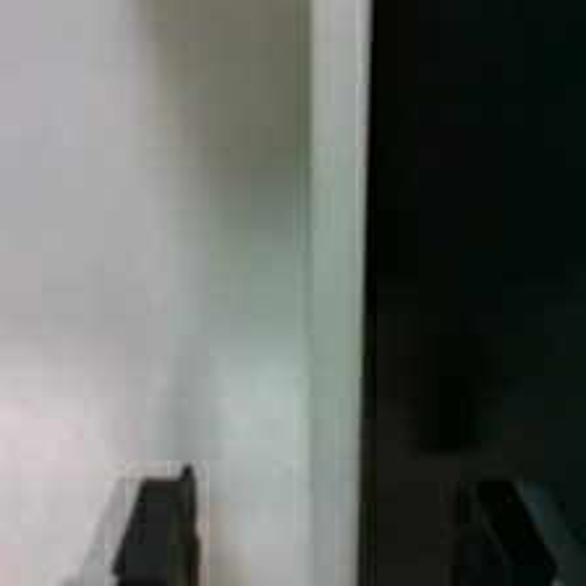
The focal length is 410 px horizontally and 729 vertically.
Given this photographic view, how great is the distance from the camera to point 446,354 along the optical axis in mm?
90

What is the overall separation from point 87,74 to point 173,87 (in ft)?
0.051

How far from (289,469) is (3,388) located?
2.43 inches

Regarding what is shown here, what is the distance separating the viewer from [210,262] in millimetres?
84

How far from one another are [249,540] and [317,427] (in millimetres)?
44

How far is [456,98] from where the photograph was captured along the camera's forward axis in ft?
0.263

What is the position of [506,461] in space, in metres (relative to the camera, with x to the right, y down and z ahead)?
(0.048, 0.022, 0.095)

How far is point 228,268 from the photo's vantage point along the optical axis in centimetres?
8.5

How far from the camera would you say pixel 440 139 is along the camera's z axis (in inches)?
3.22

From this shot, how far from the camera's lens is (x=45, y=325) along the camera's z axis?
8.5 centimetres

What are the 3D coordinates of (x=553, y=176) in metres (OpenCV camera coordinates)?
(0.051, -0.013, 0.083)

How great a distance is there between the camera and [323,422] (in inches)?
2.39

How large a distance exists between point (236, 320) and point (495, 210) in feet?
0.179

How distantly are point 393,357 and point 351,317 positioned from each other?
3.6 cm

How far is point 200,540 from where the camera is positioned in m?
0.096

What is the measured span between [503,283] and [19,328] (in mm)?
101

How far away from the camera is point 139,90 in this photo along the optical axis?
0.255 ft

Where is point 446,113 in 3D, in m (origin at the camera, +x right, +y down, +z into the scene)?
(0.029, -0.019, 0.081)
